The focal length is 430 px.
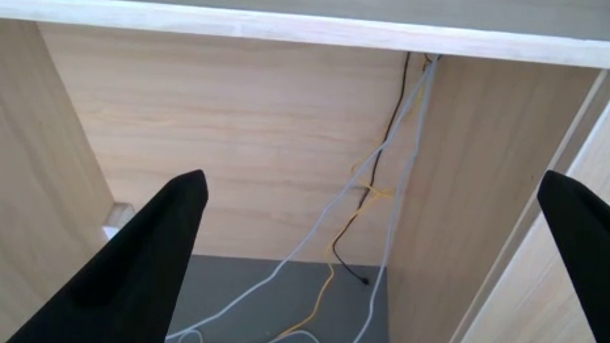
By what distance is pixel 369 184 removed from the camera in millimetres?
999

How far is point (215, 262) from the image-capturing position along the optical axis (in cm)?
123.6

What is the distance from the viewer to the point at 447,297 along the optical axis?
60.0cm

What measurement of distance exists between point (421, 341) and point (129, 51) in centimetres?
74.7

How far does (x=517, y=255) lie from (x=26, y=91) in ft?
2.770

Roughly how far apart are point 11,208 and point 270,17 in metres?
0.742

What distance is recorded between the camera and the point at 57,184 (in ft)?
3.018

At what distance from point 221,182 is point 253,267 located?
0.970 feet

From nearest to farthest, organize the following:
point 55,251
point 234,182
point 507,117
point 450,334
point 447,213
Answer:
point 507,117 → point 450,334 → point 447,213 → point 55,251 → point 234,182

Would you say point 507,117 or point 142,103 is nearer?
point 507,117

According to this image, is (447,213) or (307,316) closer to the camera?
(447,213)

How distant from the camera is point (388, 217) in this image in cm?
105.8

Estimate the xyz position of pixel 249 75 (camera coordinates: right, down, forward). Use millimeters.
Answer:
(-101, -179, 857)

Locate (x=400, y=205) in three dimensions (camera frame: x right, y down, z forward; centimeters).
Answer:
(22.8, 8.2, 101.2)

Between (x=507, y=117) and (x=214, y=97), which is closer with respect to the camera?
(x=507, y=117)

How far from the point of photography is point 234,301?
3.785ft

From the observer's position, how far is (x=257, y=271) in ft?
3.962

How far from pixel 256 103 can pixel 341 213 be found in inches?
14.00

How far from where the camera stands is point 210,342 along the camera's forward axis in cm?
108.3

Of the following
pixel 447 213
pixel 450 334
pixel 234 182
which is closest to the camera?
pixel 450 334

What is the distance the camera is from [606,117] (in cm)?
28.9

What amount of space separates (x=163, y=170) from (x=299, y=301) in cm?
47.4

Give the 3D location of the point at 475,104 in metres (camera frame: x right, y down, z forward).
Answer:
(0.224, -0.087, 0.560)
